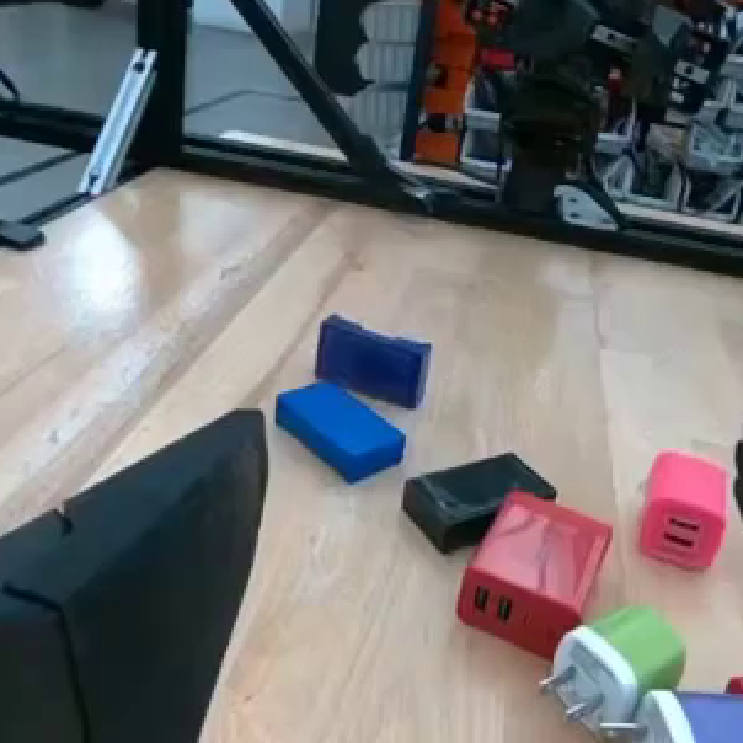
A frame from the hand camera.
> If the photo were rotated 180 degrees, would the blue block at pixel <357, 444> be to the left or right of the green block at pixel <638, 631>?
right
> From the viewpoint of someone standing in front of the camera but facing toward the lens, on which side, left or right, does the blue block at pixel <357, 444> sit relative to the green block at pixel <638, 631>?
right
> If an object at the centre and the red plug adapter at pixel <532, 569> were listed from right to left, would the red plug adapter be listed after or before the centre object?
before
